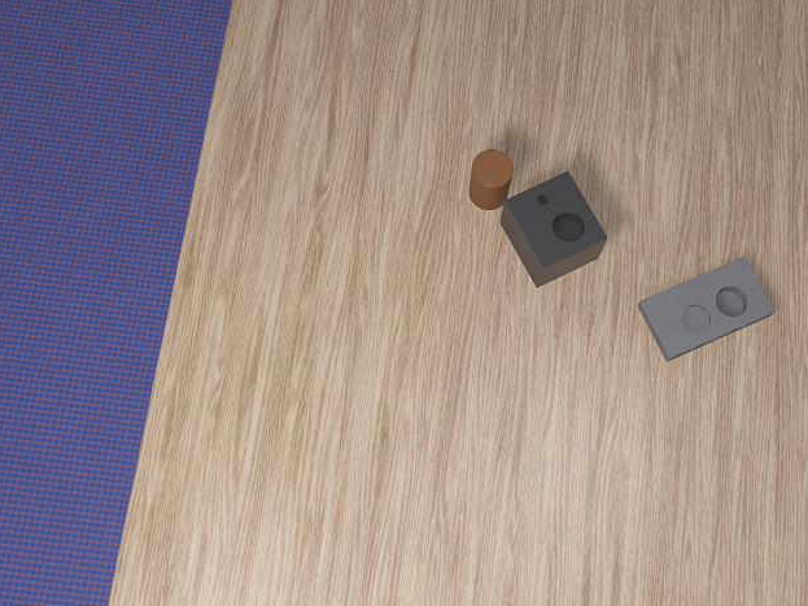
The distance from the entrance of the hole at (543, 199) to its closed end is 0.8 cm.
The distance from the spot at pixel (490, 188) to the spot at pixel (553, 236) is 7.3 cm.
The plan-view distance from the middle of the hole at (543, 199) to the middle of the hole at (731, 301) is 19.7 cm.
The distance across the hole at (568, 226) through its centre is 3.0 cm.
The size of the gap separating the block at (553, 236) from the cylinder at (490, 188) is 1.4 cm.
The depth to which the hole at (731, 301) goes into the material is 1.4 cm.
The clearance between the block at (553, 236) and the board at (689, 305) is 5.8 cm.
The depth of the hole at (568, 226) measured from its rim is 1.9 cm.
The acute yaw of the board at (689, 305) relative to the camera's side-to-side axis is 23°.
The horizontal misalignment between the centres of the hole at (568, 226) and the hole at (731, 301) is 16.7 cm.
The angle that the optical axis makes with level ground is 72°.
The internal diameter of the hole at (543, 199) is 1.0 cm.
